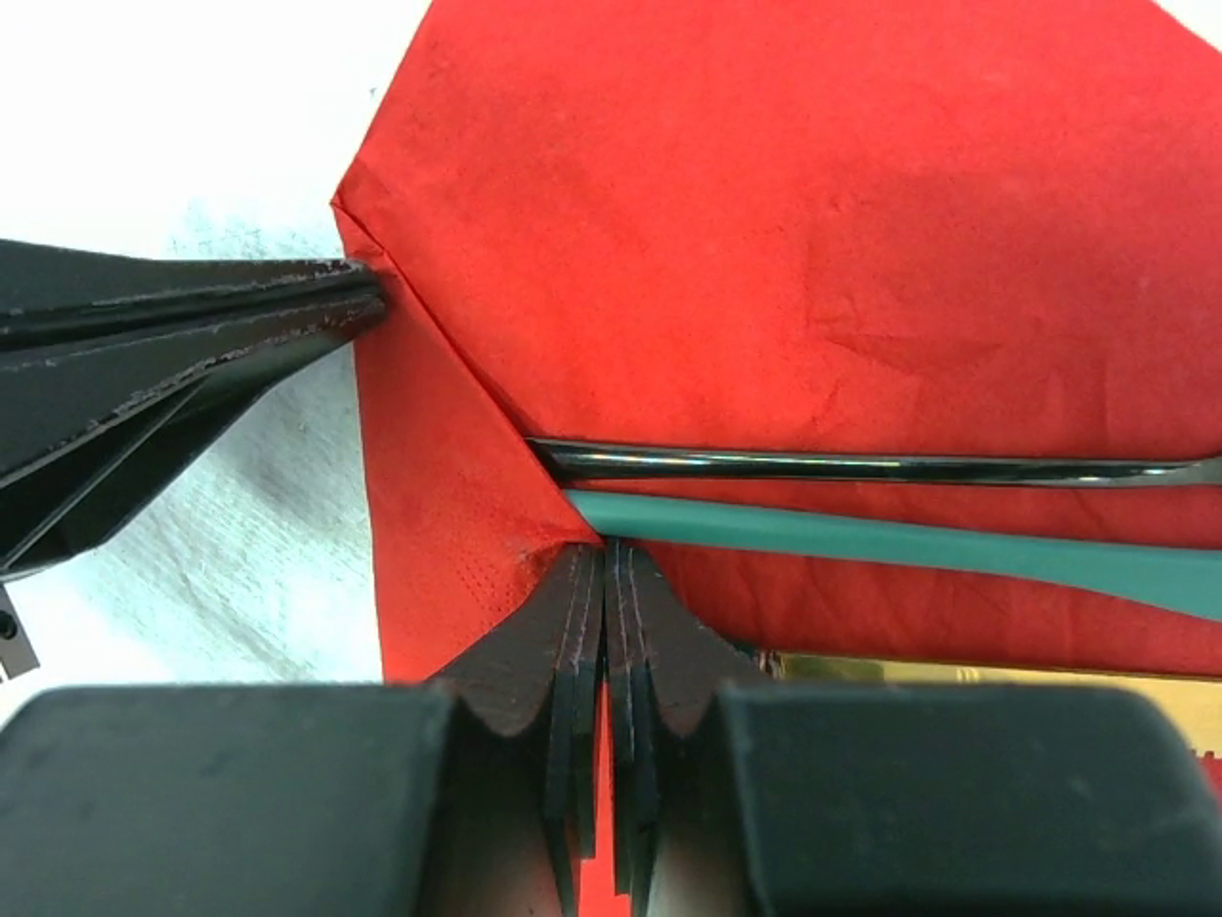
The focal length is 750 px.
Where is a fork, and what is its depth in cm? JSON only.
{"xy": [860, 463], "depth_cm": 12.5}
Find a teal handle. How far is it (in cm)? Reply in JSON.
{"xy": [917, 537], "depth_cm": 12.3}
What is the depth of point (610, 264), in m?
0.14
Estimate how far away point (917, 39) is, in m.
0.11
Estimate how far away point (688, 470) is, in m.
0.14
